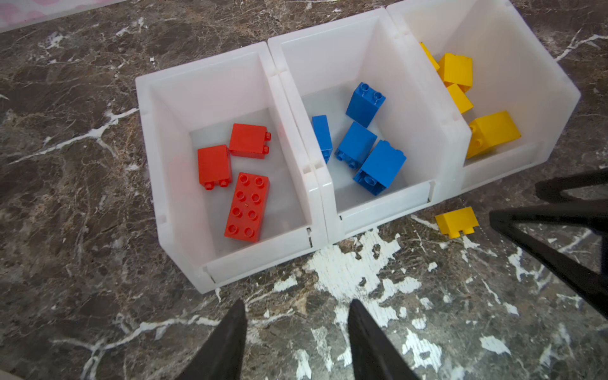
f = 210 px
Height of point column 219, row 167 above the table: 1.8 centimeters.
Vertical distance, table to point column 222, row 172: 1.8 centimeters.
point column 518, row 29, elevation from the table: 7.9 centimeters.
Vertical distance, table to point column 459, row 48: 2.8 centimeters.
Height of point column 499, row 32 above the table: 6.7 centimeters.
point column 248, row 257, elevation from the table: 4.2 centimeters.
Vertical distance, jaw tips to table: 12.9 centimeters.
